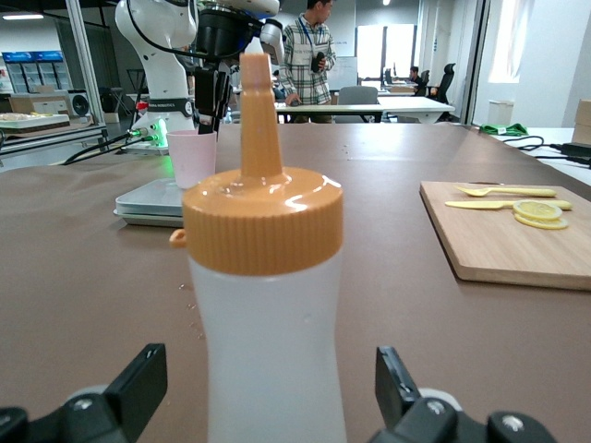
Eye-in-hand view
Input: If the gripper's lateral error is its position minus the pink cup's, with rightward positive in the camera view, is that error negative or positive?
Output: positive
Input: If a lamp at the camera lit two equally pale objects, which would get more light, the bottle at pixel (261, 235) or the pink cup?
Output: the bottle
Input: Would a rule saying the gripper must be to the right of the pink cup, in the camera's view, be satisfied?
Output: yes
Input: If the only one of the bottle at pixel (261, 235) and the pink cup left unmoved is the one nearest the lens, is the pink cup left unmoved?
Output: no
